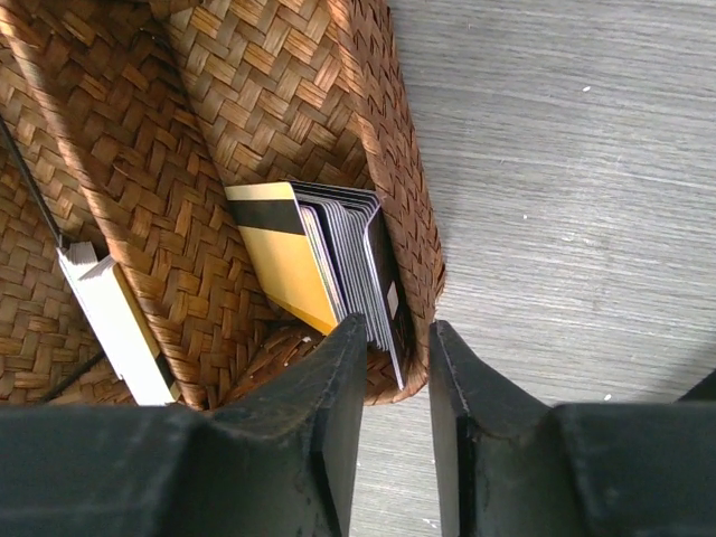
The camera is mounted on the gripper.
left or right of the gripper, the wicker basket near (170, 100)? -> Left
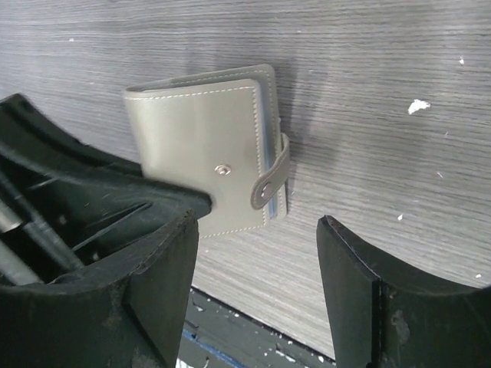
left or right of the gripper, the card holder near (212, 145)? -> Left
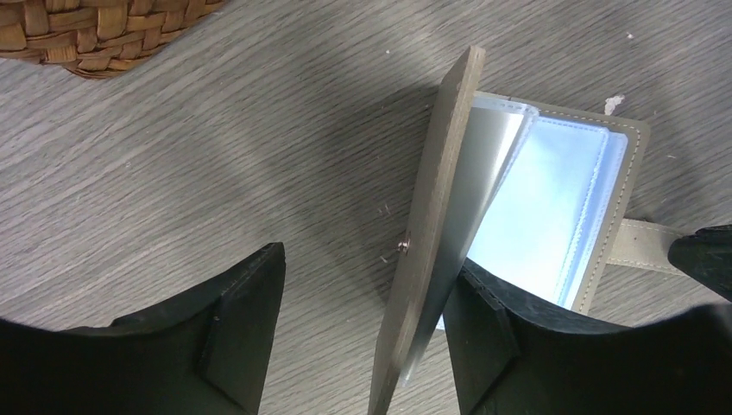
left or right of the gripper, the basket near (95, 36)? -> Left
